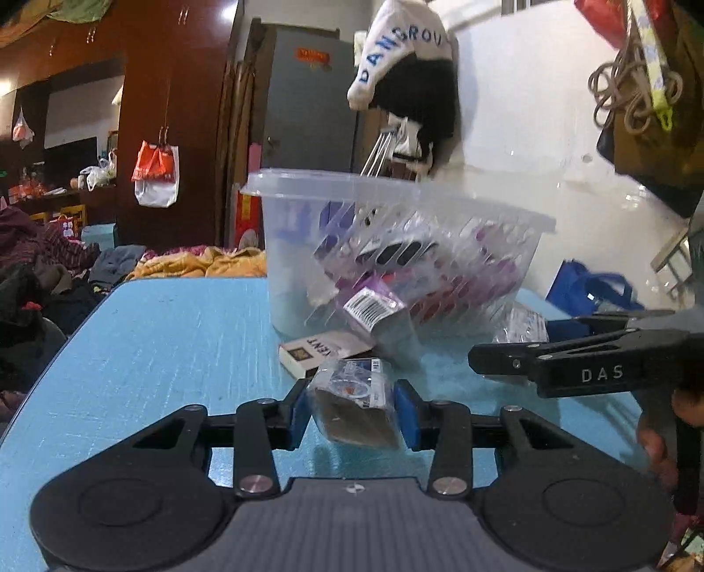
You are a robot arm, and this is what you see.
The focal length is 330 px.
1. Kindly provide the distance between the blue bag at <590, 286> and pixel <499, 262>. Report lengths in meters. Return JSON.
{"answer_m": 0.598}
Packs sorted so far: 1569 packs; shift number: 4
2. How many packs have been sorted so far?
1569 packs
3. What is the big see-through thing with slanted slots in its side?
It is a clear plastic basket filled with small packaged items.
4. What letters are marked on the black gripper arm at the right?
The letters "DAS" are printed on it in a light colour.
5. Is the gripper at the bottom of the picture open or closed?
Partly open, around a small pack
